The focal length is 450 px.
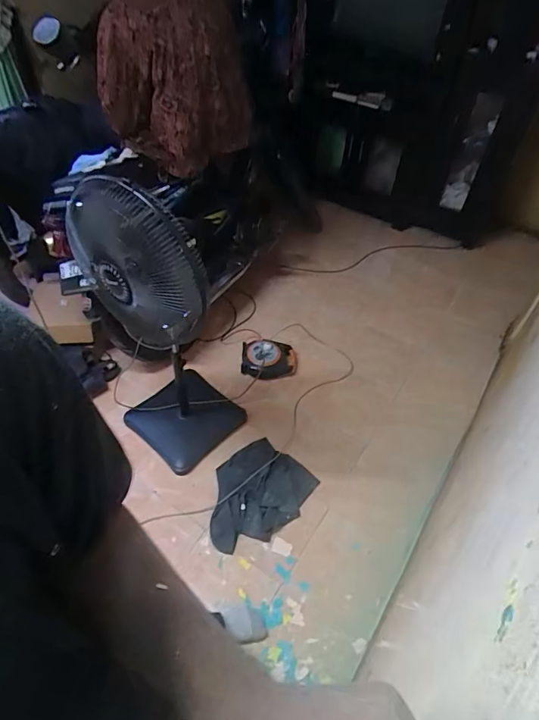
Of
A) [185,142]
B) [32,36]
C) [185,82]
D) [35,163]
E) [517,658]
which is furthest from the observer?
[32,36]

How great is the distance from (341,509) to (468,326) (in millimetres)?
1204

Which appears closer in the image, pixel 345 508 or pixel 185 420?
pixel 345 508

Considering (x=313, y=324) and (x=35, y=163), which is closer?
(x=35, y=163)

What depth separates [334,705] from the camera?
23.3 cm

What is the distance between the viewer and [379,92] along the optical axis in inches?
89.66

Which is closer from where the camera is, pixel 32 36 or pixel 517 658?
pixel 517 658

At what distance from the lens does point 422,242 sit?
102.39 inches

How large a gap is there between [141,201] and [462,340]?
172.2 centimetres

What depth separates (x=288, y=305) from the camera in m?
2.236

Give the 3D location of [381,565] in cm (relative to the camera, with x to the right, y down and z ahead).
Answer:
(35.0, 64.1, 140.5)

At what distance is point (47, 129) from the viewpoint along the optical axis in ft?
5.197

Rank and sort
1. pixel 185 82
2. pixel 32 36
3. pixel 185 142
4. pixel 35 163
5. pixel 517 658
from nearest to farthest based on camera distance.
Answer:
pixel 517 658 → pixel 185 82 → pixel 185 142 → pixel 35 163 → pixel 32 36

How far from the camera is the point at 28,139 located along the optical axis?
1578 mm

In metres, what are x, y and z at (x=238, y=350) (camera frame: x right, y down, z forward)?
(-0.133, -0.041, 1.950)

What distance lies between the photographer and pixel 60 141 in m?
1.581

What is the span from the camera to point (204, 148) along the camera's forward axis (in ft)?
4.816

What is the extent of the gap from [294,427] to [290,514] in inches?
13.39

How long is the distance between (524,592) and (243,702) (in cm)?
37.1

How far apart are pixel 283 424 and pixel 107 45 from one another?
4.398 feet

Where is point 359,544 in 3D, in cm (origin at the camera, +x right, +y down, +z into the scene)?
(29.3, 59.8, 146.0)

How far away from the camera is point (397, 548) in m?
1.439

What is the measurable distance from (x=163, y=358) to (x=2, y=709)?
1.588 metres
